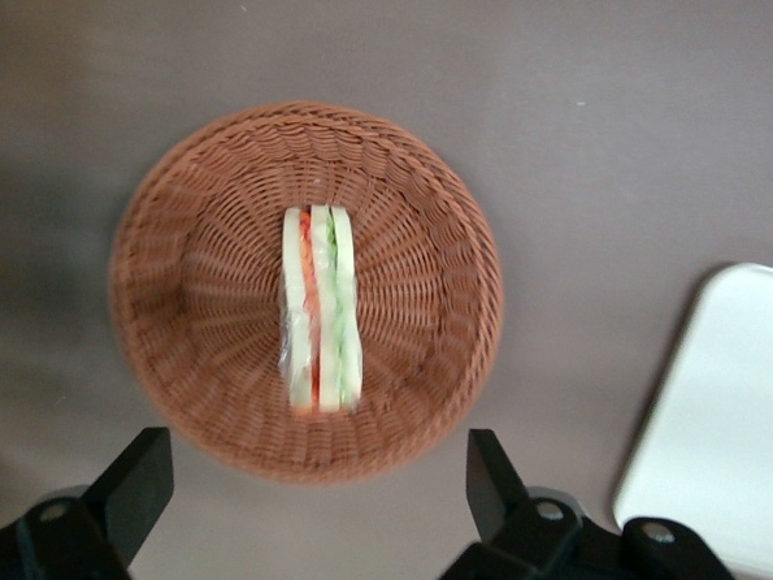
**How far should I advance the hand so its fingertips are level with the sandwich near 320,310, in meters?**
roughly 0.167 m

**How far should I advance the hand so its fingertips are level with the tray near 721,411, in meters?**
roughly 0.248 m

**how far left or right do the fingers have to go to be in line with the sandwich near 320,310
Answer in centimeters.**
left 1.3 cm

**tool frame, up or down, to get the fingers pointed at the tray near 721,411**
down

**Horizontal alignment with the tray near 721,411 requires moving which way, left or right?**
right

